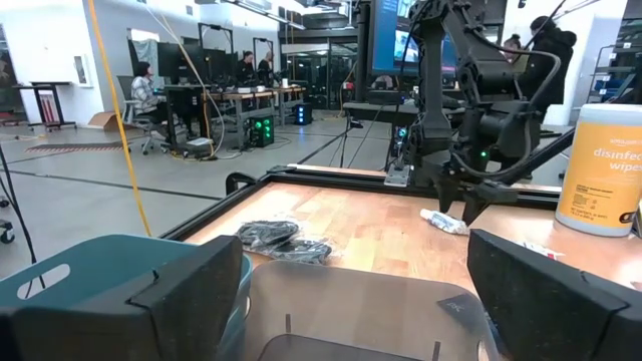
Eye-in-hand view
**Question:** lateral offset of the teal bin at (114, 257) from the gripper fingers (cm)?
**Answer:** Left 24.5 cm.

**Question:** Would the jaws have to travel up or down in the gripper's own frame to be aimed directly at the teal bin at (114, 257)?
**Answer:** Down.

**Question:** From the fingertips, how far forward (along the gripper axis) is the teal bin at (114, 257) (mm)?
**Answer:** 214 mm.

